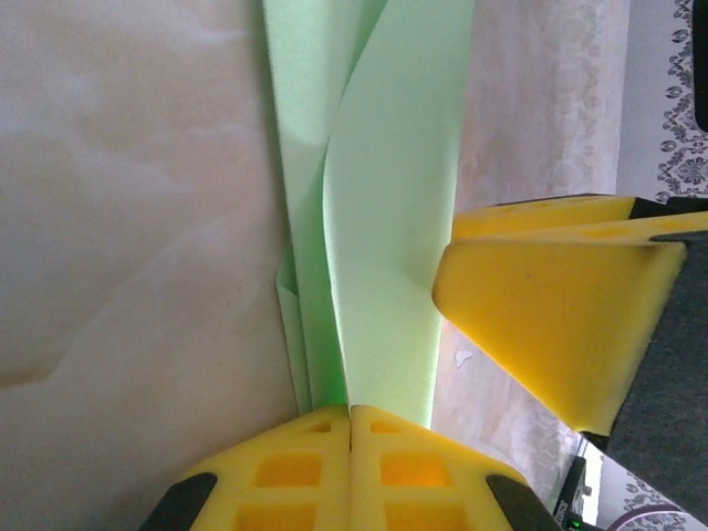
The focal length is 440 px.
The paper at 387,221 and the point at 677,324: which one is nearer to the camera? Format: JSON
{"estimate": "point at 677,324"}
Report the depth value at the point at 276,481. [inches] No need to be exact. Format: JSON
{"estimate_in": 3}
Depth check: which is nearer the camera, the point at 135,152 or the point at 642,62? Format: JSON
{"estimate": "point at 135,152"}
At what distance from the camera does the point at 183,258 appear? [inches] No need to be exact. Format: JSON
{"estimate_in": 3}
